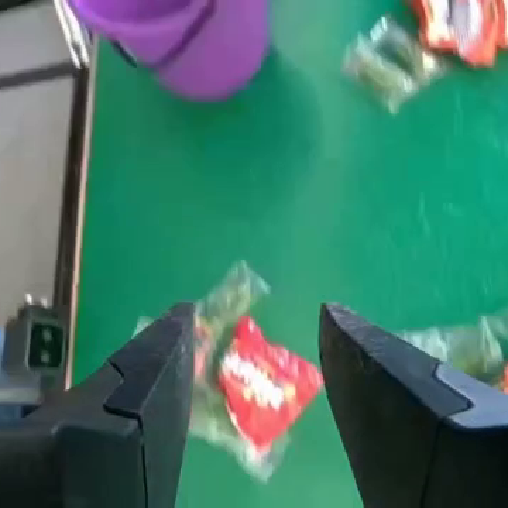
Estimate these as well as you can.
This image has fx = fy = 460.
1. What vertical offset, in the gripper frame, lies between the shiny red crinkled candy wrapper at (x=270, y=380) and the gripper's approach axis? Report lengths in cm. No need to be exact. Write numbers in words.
down by fifteen centimetres
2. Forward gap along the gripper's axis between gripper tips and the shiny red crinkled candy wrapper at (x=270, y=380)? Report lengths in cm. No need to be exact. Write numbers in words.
nineteen centimetres
